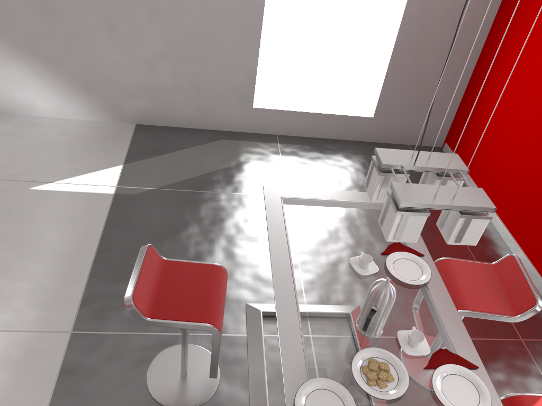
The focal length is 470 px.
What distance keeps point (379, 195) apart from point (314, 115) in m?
3.52

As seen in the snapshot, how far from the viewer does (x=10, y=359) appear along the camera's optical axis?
2664 mm

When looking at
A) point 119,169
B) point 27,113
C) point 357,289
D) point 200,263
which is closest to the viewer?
point 357,289

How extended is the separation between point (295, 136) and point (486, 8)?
2.19m

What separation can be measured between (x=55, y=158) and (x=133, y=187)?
2.68 ft

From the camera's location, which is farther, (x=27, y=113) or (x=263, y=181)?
(x=27, y=113)

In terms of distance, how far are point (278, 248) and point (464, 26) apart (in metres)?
3.50

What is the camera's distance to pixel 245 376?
2.77 m

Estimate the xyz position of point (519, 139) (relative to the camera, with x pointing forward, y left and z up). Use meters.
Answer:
(4.02, -2.13, 0.55)

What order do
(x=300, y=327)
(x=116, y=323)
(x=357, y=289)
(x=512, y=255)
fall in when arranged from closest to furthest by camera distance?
(x=300, y=327) < (x=357, y=289) < (x=512, y=255) < (x=116, y=323)

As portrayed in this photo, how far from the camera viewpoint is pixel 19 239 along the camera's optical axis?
11.1 feet

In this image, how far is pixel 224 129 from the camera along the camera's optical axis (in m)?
5.00

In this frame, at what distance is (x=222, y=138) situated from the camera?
488cm

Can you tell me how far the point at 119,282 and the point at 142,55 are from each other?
232 centimetres

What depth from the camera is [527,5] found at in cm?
401

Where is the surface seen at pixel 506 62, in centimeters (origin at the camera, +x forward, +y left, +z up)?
(427, -214, 128)

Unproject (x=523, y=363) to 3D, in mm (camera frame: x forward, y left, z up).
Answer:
(3102, -1667, -1062)

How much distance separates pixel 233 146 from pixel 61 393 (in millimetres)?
2859

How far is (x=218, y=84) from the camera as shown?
185 inches

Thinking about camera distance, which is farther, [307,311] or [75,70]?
[75,70]

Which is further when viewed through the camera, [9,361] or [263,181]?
[263,181]

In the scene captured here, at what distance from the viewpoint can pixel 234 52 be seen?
14.8ft

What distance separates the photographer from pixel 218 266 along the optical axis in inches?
95.6
